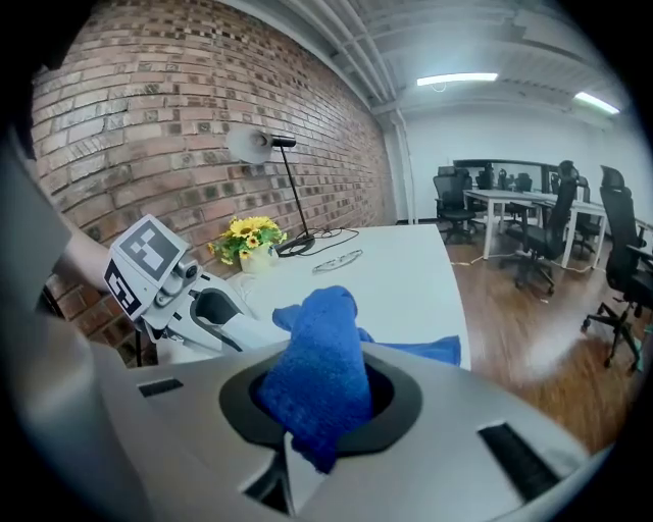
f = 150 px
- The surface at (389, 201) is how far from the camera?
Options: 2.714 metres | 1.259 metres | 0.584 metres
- 2.714 metres
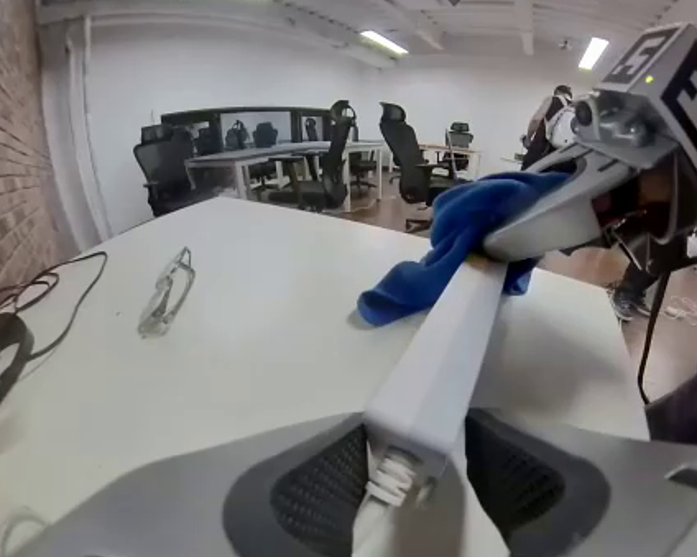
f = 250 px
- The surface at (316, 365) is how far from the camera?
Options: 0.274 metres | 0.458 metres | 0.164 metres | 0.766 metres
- 0.164 metres
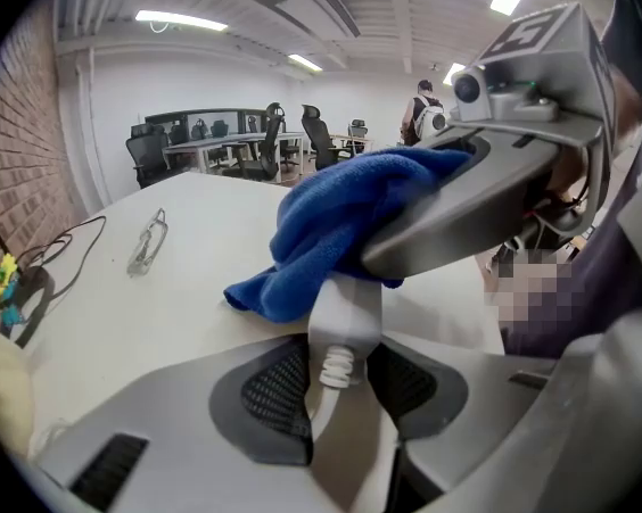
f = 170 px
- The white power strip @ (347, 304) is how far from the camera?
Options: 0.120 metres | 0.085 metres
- 0.085 metres
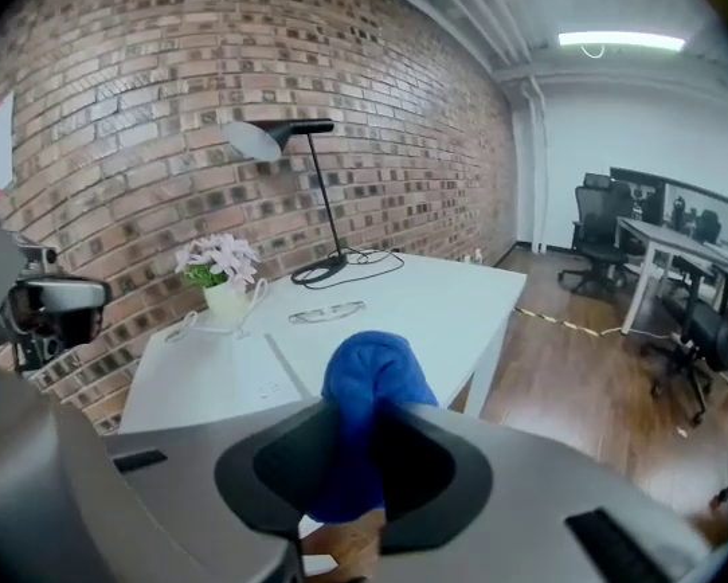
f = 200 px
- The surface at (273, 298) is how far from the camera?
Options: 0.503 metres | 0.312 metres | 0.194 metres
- 0.503 metres
